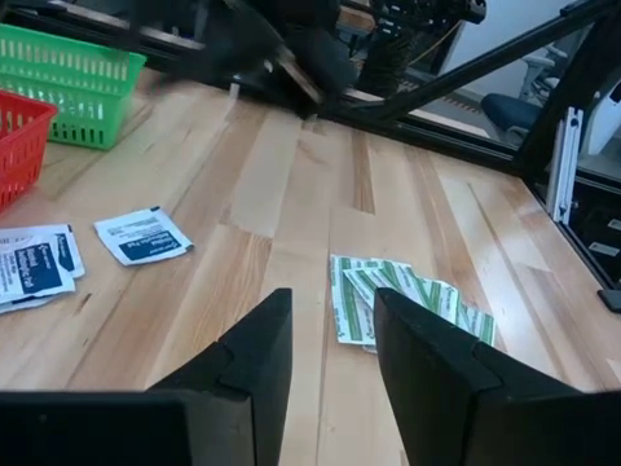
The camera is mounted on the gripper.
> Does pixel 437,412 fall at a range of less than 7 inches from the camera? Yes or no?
yes
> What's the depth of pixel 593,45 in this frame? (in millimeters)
Approximately 498 millimeters.
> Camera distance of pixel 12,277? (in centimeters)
Roughly 22.2 centimeters from the viewpoint.
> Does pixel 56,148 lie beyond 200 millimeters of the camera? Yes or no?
yes
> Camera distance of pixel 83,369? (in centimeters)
About 19.5 centimeters.
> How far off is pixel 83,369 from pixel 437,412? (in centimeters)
It's about 18.4 centimeters.
